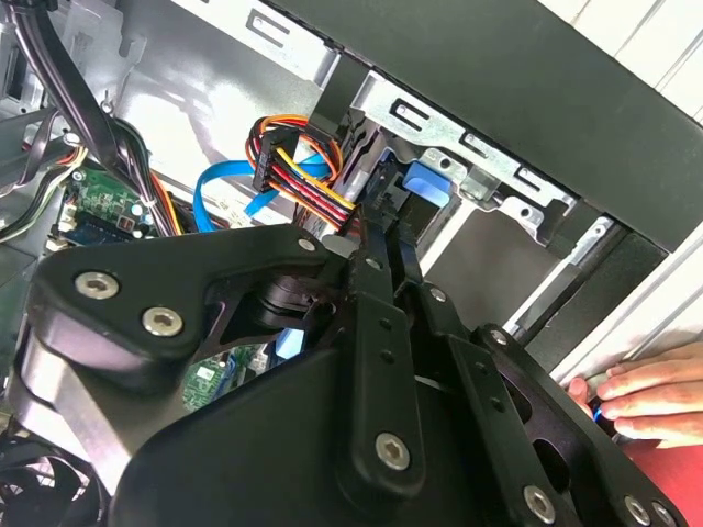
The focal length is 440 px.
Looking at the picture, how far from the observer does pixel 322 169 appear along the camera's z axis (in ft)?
0.692

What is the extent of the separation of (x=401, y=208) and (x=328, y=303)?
0.062 meters

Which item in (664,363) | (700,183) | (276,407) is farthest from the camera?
(664,363)

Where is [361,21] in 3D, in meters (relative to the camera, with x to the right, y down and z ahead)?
(0.003, -0.064, 0.117)

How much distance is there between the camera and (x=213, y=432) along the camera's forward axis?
0.205 feet

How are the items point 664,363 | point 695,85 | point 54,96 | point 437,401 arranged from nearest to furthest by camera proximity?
point 437,401 < point 54,96 < point 695,85 < point 664,363

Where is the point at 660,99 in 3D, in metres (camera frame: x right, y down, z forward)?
(0.092, -0.048, 0.127)

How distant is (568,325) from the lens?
0.163m

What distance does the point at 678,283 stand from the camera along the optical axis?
1.198 feet

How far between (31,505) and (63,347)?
1.138ft

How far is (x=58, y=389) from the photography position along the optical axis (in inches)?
2.80

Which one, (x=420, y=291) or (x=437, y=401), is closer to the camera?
(x=437, y=401)

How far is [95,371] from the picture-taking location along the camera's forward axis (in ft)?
0.227

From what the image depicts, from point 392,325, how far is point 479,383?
0.022 metres

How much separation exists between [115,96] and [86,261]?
194mm

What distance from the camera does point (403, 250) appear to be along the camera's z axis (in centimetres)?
14.2

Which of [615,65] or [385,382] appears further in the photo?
[615,65]

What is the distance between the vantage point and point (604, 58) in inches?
4.79

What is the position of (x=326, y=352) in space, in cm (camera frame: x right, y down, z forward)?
(-0.5, 1.9, 8.8)

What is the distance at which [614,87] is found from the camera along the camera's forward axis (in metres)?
0.125

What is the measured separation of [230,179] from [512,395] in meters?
0.256

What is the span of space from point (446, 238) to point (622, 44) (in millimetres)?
219

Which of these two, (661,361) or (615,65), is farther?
(661,361)
